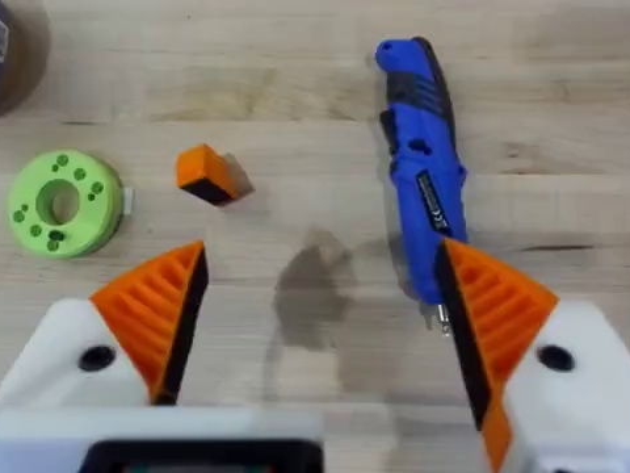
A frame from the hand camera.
Question: Is the breadth of the green disc smaller than 20 cm?
Answer: yes

Question: What's the camera's distance to the green disc?
Answer: 38.8 cm

